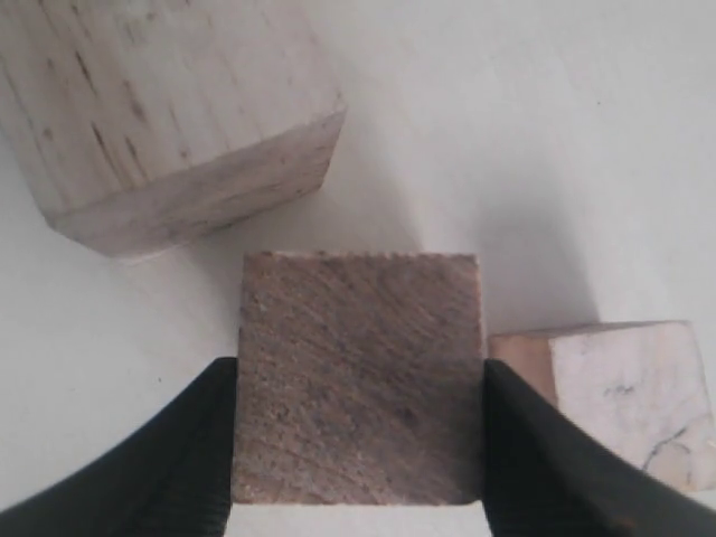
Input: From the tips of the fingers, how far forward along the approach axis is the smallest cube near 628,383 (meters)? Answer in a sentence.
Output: The along-axis distance from the fingertips to the smallest cube near 628,383 works out to 0.01 meters.
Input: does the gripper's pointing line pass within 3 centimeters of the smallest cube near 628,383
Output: No.
